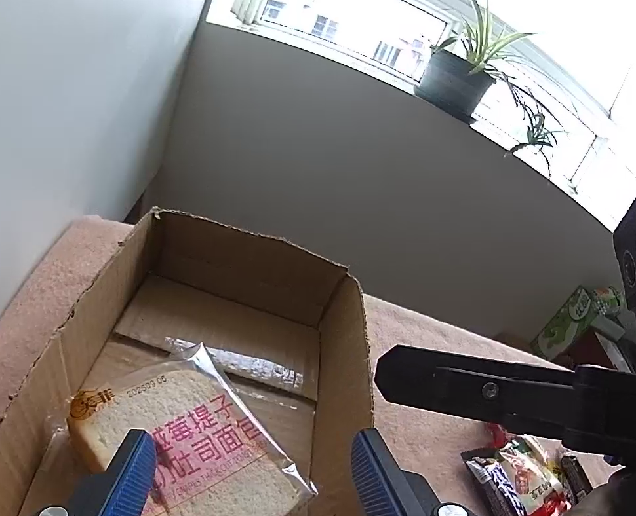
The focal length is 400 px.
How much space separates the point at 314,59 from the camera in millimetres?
682

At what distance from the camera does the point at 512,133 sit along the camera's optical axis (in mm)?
1549

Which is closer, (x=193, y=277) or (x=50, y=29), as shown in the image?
(x=50, y=29)

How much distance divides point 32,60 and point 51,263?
0.176 metres

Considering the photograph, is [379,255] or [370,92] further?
[379,255]

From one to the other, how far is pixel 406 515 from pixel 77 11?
1.113 ft

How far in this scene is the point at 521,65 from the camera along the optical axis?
1.372m

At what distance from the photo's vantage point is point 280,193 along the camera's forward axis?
2.689 feet

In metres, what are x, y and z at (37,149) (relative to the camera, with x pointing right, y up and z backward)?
(-0.199, 0.091, -0.237)

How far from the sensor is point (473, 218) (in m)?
0.877

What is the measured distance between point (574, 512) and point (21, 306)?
542mm

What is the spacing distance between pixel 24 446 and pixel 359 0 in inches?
62.46

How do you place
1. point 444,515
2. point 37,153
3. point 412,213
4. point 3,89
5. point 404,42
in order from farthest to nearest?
point 404,42 > point 412,213 > point 37,153 > point 3,89 > point 444,515

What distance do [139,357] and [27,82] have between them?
203 millimetres

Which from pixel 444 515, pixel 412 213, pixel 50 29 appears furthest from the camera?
pixel 412 213

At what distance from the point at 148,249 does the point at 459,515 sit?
28.3 centimetres

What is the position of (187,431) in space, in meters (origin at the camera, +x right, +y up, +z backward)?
(-0.062, -0.083, -0.173)

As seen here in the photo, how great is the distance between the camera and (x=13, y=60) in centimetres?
16.5

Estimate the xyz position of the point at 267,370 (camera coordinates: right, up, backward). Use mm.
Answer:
(-35, -80, -278)

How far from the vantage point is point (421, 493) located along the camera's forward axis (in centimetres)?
7.9

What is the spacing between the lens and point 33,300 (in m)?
0.249

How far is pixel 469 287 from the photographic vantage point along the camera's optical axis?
3.221ft
